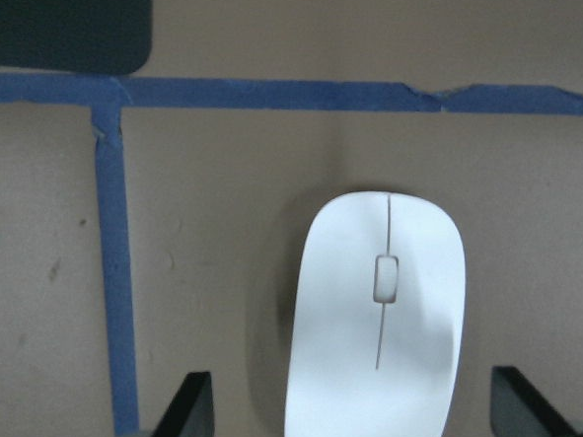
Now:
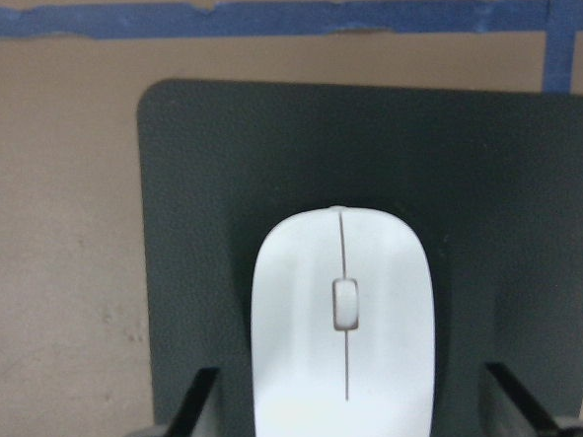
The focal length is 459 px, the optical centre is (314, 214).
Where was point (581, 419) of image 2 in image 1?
out of view
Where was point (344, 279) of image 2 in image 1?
moved
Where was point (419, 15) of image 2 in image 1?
out of view
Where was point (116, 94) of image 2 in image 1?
out of view
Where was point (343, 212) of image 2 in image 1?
moved
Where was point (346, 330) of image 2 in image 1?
moved
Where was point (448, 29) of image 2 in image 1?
out of view
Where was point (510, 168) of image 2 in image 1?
out of view
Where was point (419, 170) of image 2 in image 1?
out of view
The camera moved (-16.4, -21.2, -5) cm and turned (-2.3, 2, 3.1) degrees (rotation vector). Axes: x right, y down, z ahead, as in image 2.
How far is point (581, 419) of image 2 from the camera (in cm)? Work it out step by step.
Match in image 1: out of view, so can't triangulate
Depth by eye ≈ 18.1 cm
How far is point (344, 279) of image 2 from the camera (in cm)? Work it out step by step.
Match in image 1: it moved, so can't triangulate
Depth by eye ≈ 13.9 cm
